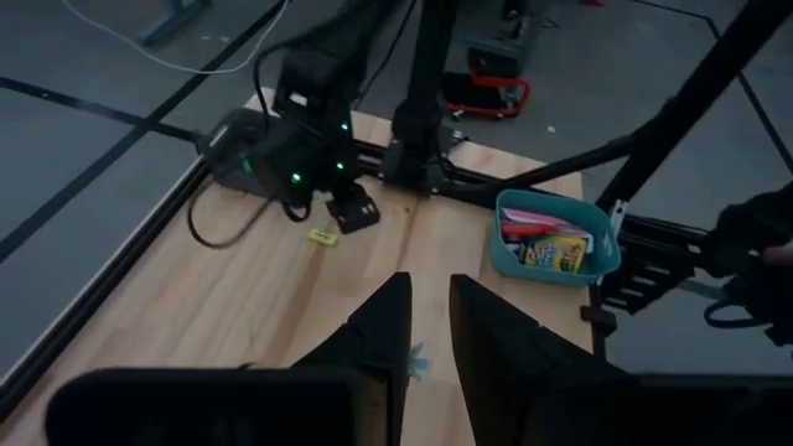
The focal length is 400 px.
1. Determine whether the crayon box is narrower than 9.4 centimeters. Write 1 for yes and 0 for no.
1
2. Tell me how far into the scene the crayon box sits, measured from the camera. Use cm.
66.6
